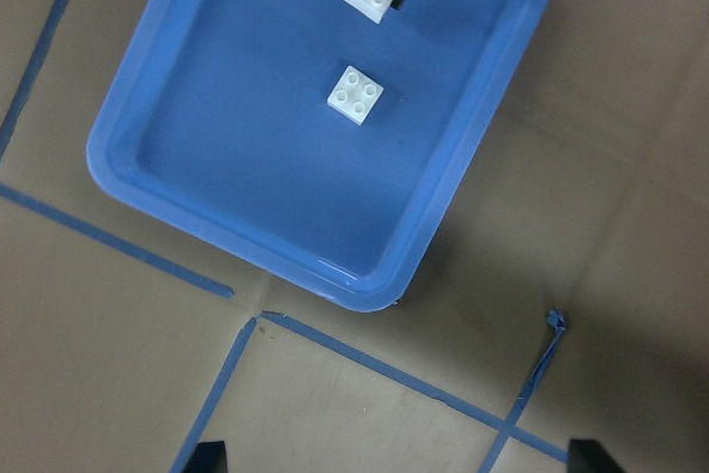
Q1. State whether the white block @ (355, 95) appears left or right of the gripper.
A1. left

Q2. Tell me the along-axis distance from the gripper's tips to the white block @ (355, 95). (in centimetres) Just the number.
A2. 29

